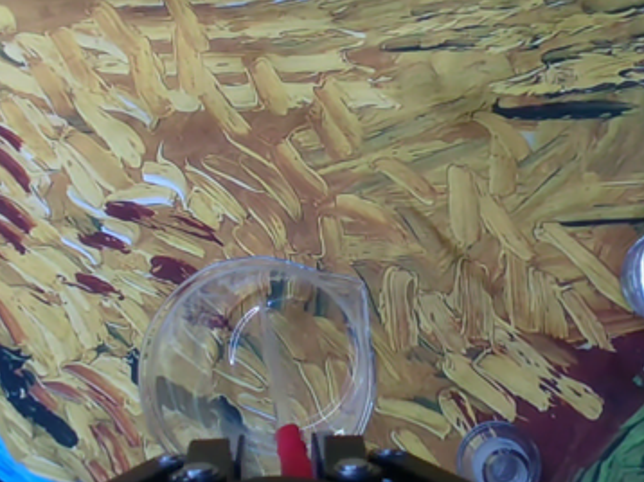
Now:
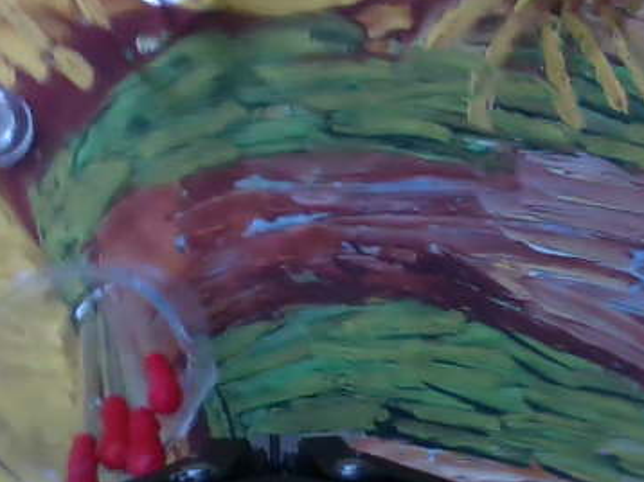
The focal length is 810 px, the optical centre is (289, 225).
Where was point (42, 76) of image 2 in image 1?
[545, 406]
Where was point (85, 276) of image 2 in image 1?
out of view
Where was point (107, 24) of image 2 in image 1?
[610, 347]
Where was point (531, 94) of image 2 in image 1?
out of view
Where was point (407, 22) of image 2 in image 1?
out of view
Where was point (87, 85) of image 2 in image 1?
[595, 415]
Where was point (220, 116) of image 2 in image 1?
out of view
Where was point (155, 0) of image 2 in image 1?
out of view
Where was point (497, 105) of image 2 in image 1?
out of view
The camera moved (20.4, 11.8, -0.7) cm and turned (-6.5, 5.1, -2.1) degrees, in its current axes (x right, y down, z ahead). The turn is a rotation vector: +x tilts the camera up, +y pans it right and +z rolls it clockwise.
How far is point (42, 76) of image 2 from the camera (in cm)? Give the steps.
In image 1: (545, 406)
Lens distortion: small
Corrected for the turn = (545, 406) rotated by (6.5, -5.1, 2.1) degrees = (459, 316)
Parallax in x = 459 - 42 = 417 px
Pixels from centre = 459 - 289 = 170 px
Depth = (focal length × move right - pixels from centre × move ahead) / parallax = (810 × 20.4 - 170 × (-0.7)) / 417 = (16524 - (-119)) / 417 = 16643 / 417 = 39.9 cm
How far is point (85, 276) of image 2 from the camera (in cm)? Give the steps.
In image 1: out of view, so can't triangulate
Estimated depth ≈ 40.4 cm
